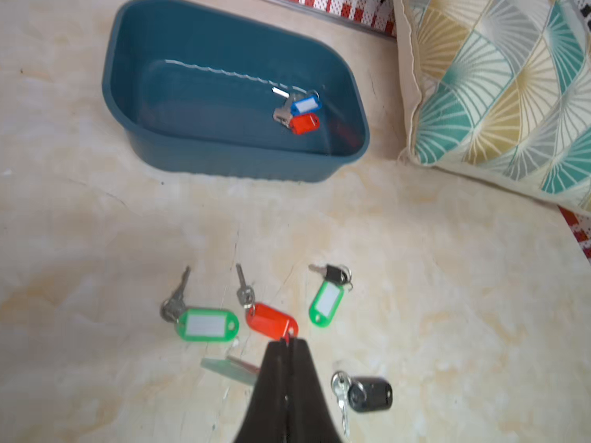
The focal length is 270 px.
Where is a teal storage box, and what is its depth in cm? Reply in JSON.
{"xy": [198, 65], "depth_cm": 31.3}
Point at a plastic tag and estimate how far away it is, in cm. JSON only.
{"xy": [203, 323], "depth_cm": 21.4}
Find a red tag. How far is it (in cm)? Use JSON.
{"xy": [269, 322], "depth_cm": 23.1}
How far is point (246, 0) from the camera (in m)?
0.415
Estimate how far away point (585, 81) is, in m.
0.329
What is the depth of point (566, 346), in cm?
35.6
